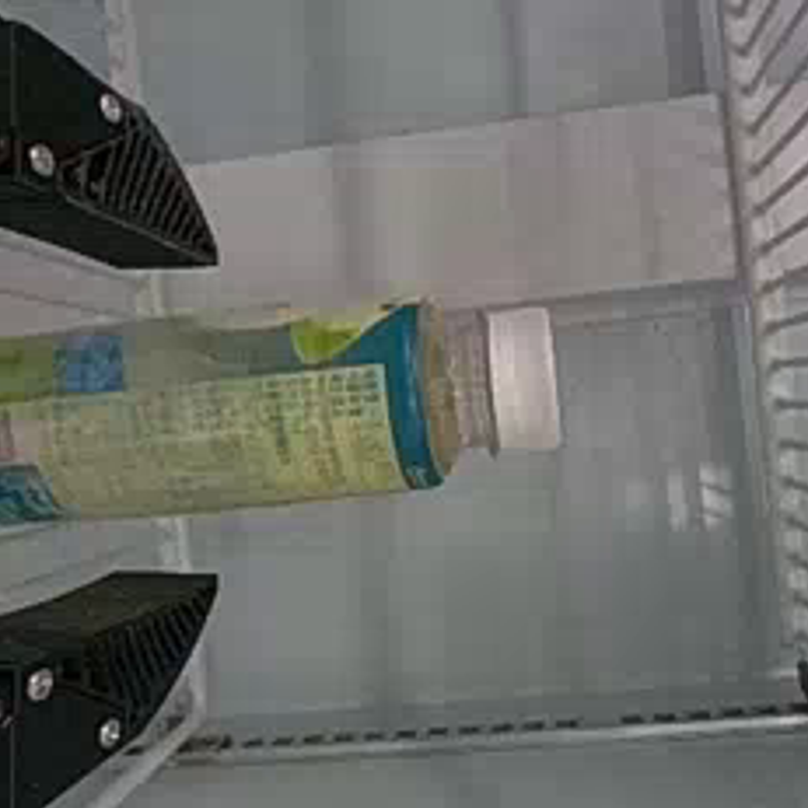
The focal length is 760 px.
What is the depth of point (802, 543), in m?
0.33
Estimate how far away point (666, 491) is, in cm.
35.2
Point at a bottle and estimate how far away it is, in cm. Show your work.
Position in the image: (271, 407)
Edge pixels: (217, 317), (233, 509)
Apparent size = √((233 − 217)² + (509 − 317)²) = 193 px
True size ≈ 5.3 cm
Distance from the camera = focal length × true size ÷ apparent size = 760 × 5.3 ÷ 193 = 20.9 cm
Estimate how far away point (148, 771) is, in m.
0.30
